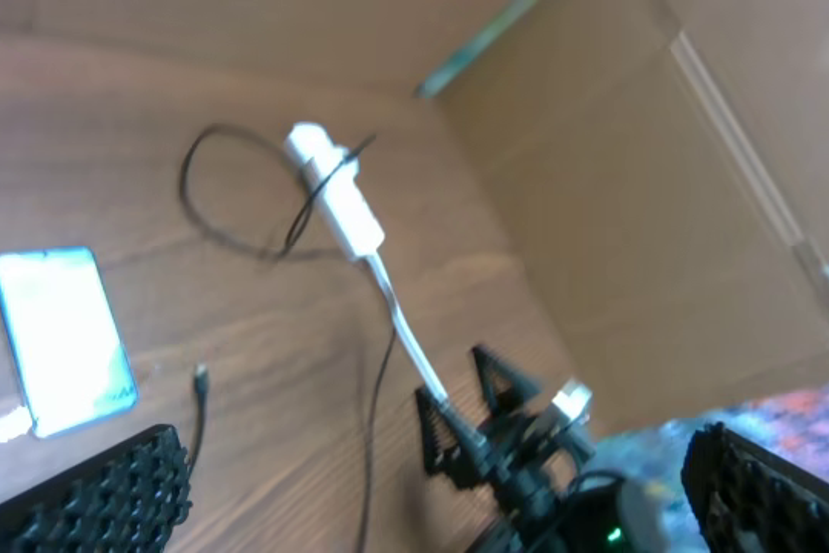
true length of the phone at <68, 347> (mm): 158
